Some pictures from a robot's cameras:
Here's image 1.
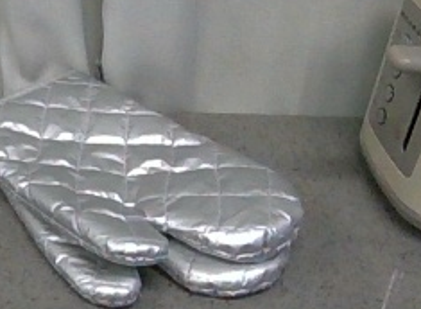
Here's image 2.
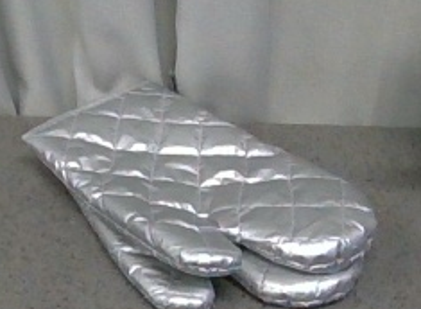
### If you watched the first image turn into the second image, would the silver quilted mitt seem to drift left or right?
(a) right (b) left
a

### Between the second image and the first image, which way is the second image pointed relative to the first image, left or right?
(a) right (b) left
b

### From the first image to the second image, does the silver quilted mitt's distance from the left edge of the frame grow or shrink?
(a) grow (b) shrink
a

